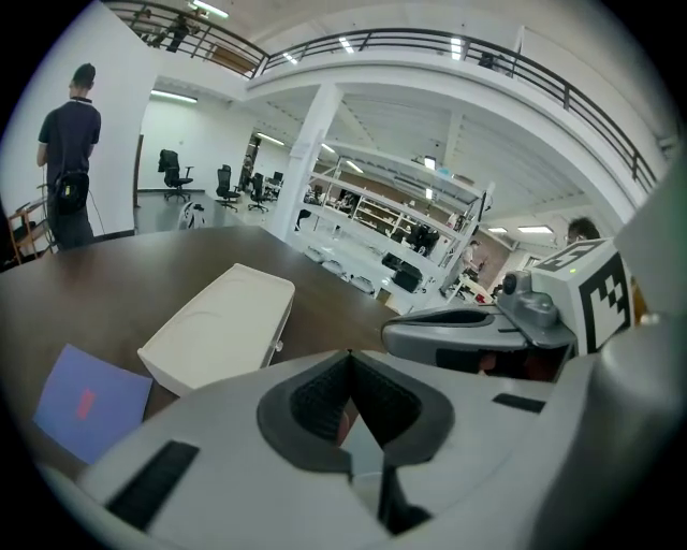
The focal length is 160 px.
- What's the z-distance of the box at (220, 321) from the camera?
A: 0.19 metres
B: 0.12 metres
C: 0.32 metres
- A
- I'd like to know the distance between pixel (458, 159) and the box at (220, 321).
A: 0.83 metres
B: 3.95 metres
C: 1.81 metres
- B
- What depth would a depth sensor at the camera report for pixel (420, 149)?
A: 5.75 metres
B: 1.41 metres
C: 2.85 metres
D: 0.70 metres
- C
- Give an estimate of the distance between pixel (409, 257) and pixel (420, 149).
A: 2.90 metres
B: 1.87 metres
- A
